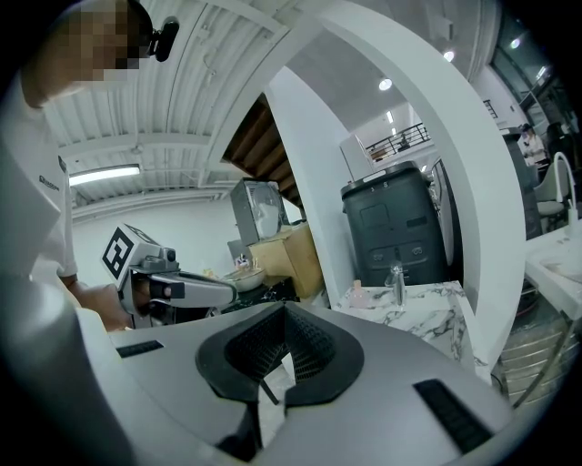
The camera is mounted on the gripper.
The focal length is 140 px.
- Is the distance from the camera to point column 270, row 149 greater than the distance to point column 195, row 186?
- No.
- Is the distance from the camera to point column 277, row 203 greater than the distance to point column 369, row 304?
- Yes.
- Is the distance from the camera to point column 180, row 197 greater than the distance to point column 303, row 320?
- Yes.
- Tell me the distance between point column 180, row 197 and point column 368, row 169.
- 340 cm.
